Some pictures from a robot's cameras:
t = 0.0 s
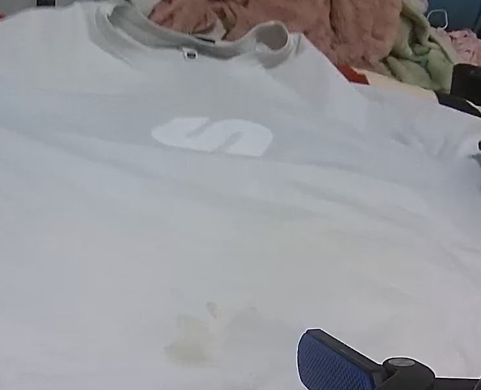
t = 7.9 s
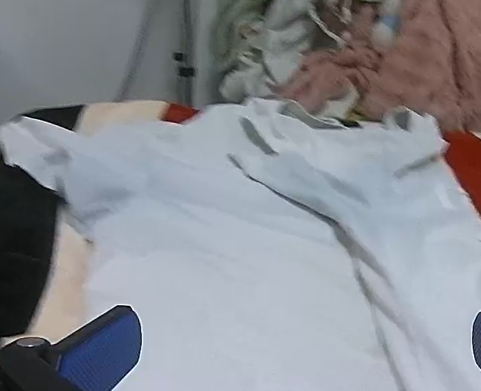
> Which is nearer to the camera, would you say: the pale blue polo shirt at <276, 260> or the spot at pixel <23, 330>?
The spot at pixel <23, 330>
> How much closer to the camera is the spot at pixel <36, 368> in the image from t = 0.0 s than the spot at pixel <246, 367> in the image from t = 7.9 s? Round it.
7 inches
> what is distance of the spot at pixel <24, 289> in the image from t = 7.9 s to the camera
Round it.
15 inches
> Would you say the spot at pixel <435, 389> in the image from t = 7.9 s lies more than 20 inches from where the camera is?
No
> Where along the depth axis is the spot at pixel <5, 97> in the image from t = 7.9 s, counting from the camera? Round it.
69 inches
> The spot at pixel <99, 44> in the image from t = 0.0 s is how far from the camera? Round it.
19 inches
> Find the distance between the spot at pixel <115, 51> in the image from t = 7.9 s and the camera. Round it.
69 inches
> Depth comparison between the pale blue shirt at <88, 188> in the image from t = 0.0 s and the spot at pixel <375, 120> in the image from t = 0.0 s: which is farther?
The spot at pixel <375, 120> in the image from t = 0.0 s
